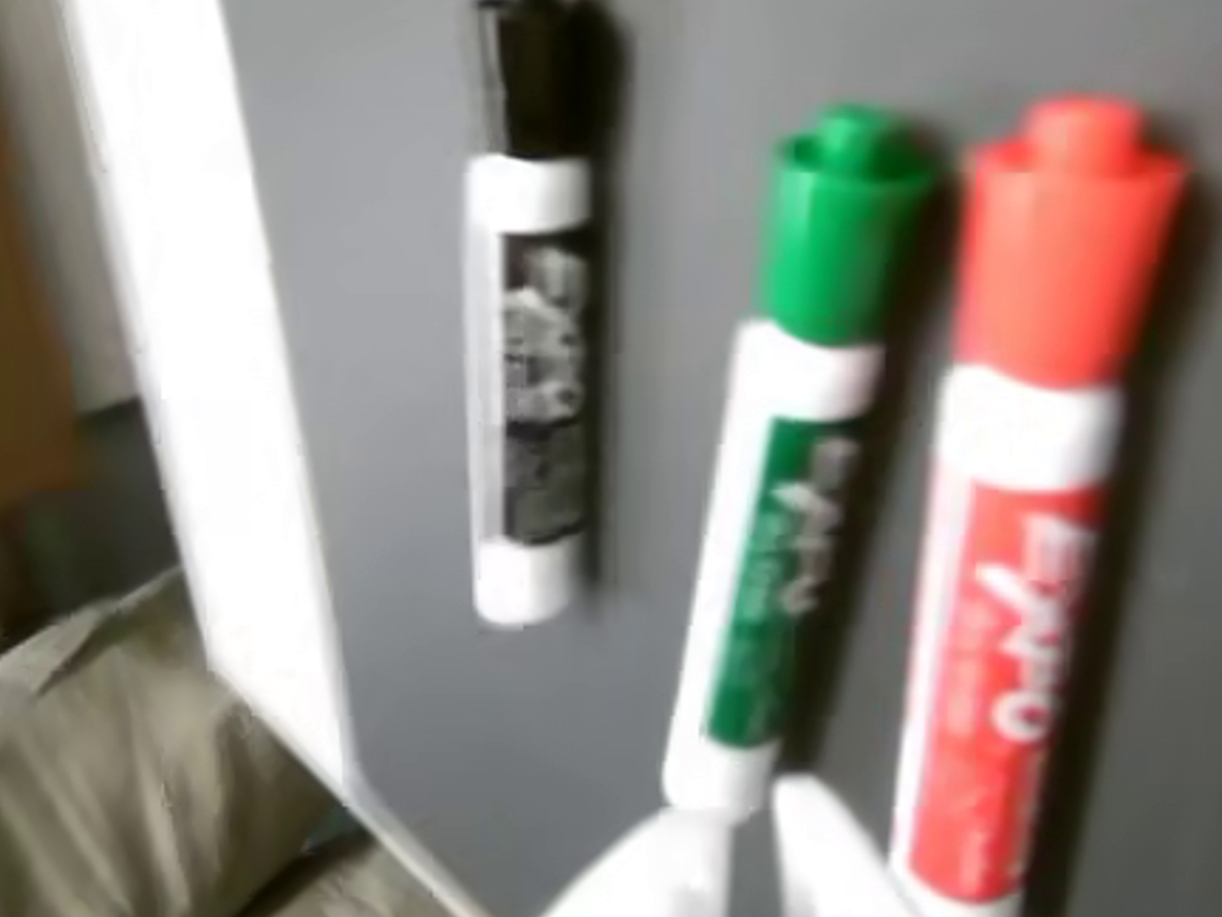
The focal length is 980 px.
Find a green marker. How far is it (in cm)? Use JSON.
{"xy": [852, 179], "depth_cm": 10.4}
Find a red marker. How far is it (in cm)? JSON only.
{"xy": [1065, 216], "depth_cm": 8.6}
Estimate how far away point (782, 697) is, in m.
0.145
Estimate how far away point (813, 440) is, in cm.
12.0
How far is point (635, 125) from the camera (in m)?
0.143
